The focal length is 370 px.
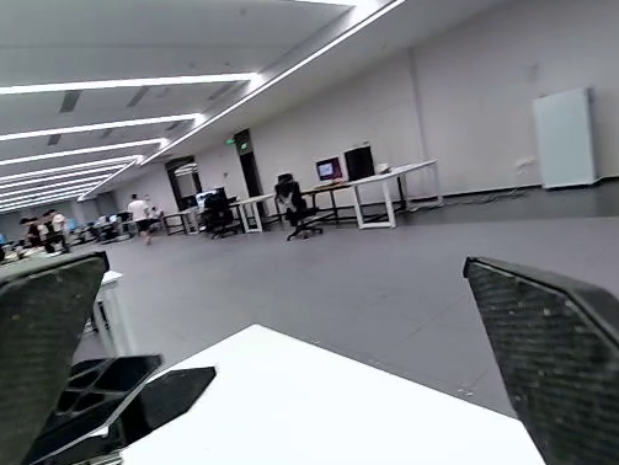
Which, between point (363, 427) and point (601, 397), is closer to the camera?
point (601, 397)

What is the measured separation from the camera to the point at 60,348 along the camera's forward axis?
7.4 cm

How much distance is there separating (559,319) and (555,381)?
1.2cm

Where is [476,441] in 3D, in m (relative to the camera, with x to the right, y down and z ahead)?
(0.183, 0.229, 0.418)

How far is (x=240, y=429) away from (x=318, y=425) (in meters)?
0.112

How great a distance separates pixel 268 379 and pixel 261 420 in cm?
10.0

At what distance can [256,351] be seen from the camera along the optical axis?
0.740m

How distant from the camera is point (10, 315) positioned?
61 mm

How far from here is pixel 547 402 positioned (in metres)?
0.073

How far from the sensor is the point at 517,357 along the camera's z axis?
0.268ft

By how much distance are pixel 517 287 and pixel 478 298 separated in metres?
0.017

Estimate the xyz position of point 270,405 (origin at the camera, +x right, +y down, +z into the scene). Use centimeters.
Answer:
(-6.0, 26.0, 55.6)

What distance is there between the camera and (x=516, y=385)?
0.083 metres

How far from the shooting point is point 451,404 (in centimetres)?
48.4

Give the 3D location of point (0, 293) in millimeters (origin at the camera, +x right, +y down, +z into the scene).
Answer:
(-53, 10, 61)

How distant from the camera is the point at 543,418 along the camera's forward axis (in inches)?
2.92

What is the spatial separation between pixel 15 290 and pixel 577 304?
9.7 cm

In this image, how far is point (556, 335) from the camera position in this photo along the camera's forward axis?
69 mm
